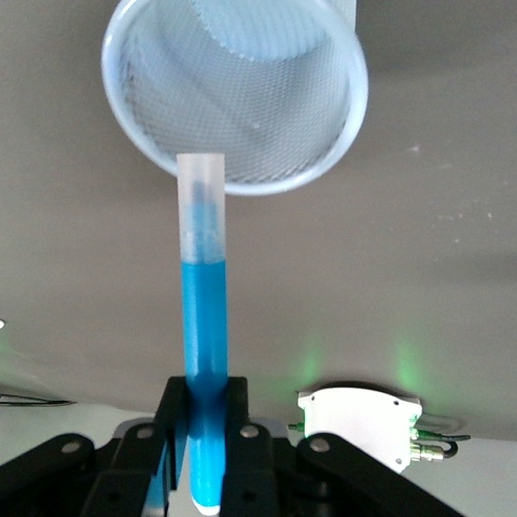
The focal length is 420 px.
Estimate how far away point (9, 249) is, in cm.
46.8
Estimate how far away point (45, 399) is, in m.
1.154
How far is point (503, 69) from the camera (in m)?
0.210
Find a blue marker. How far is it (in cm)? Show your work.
Pixel: (199, 171)
Opposite edges: (185, 334), (227, 333)
Apparent span = √((227 - 185)² + (334 - 333)²) = 42 px
Physical span ≈ 1.4 cm
Distance = focal length × physical span / apparent span = 420 × 1.4 / 42 = 14.0 cm
